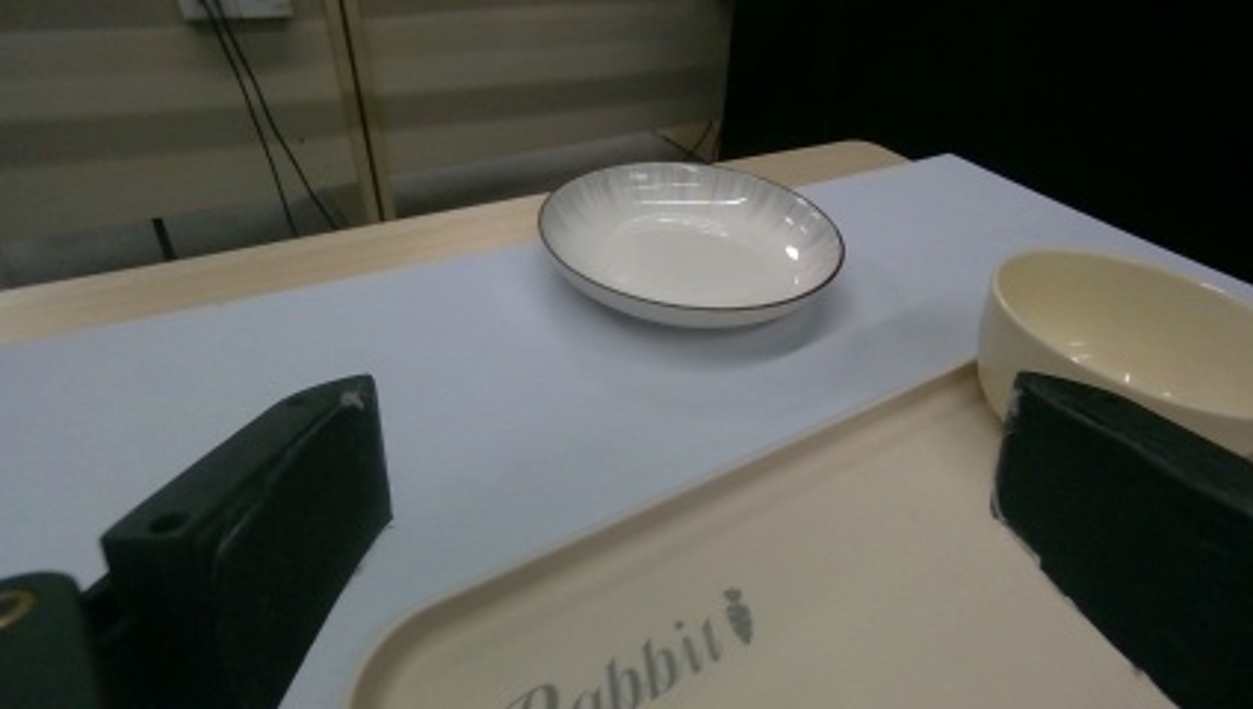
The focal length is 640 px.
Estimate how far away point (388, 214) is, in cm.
149.9
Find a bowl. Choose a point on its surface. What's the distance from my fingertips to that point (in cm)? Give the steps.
Where the fingertips would meet: at (681, 397), depth: about 11.4 cm
Bowl: at (692, 243), depth: about 41.9 cm
Ahead = object depth - fingertip depth = 41.9 - 11.4 = 30.5 cm
Right of the fingertips: about 3.3 cm
Down from the fingertips: about -8.0 cm
Total distance = sqrt(ahead^2 + right^2 + down^2) = sqrt(30.5^2 + 3.3^2 + (-8.0)^2) = 31.7 cm
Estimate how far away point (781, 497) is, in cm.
26.2
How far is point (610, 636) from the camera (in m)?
0.21
